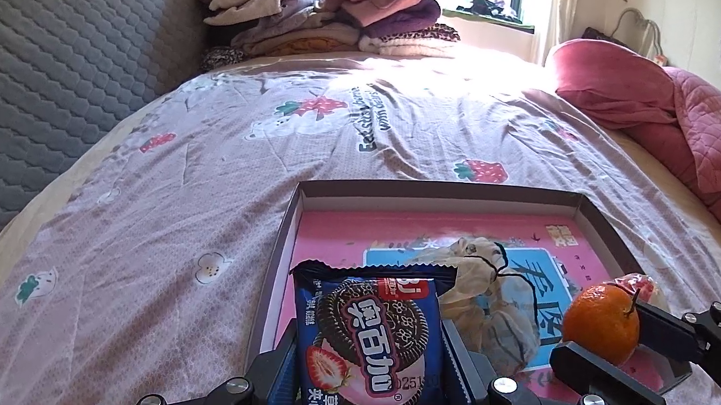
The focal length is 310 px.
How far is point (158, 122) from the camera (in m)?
0.441
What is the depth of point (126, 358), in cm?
15.3
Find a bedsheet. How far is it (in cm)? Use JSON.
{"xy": [139, 236], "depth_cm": 23.9}
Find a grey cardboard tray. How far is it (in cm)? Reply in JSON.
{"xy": [322, 194], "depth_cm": 27.5}
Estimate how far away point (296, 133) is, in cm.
39.0
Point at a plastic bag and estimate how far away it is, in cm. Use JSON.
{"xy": [491, 304], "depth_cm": 17.3}
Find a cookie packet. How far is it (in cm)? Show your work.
Pixel: (369, 341)
Edges: (297, 341), (443, 346)
Span in the image = √((443 - 297)² + (346 - 341)²) = 146 px
True span ≈ 5.0 cm
Distance = focal length × true span / span in the image = 310 × 5.0 / 146 = 10.6 cm
